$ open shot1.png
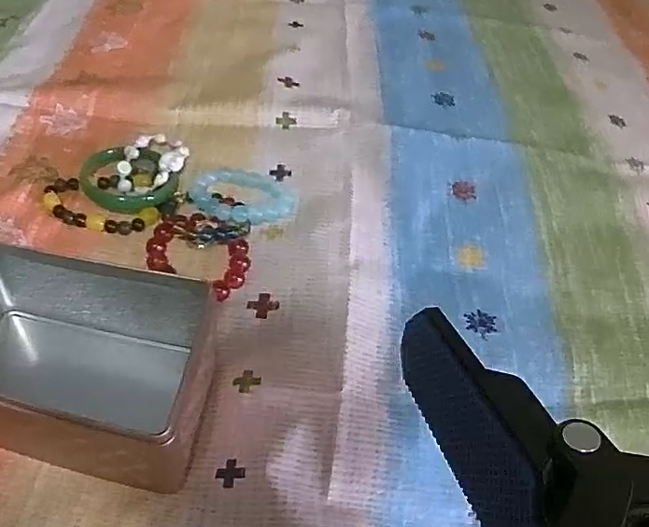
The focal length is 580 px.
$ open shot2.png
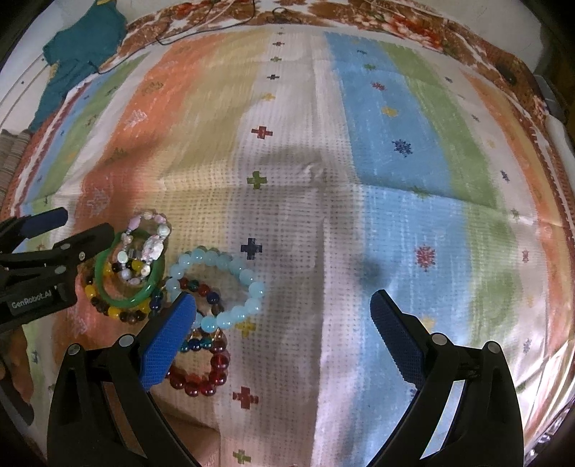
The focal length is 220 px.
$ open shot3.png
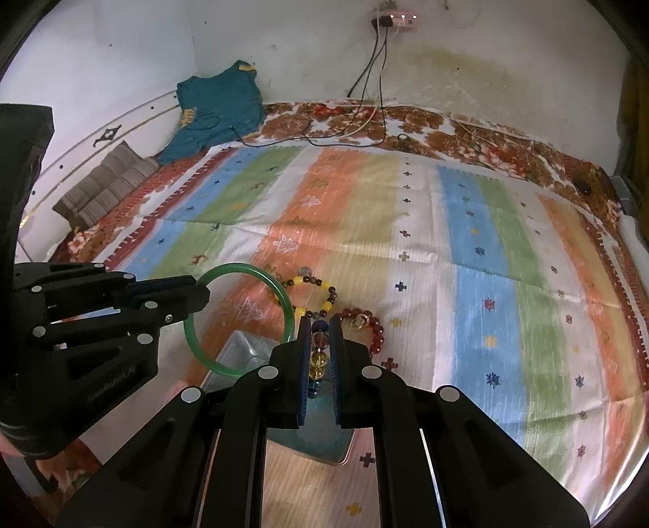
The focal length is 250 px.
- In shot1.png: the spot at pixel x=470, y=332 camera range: 36 centimetres
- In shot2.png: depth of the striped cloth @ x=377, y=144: 19 centimetres
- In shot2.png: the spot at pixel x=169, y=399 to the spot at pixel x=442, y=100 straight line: 49 centimetres
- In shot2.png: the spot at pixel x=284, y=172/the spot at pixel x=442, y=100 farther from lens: the spot at pixel x=442, y=100
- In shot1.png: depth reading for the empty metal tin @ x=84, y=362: 31 centimetres
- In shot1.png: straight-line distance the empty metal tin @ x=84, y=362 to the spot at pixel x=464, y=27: 52 centimetres
